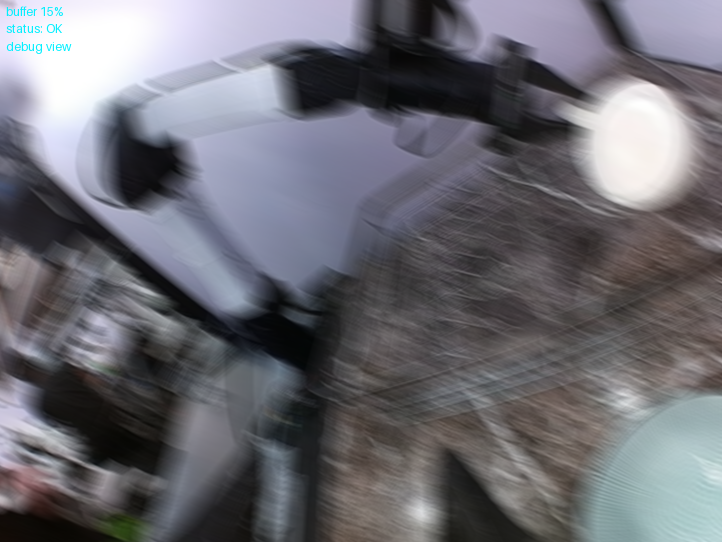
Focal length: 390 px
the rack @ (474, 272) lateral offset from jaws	15.1 cm right
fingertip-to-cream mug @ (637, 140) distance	29.7 cm
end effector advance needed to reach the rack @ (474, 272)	35.7 cm
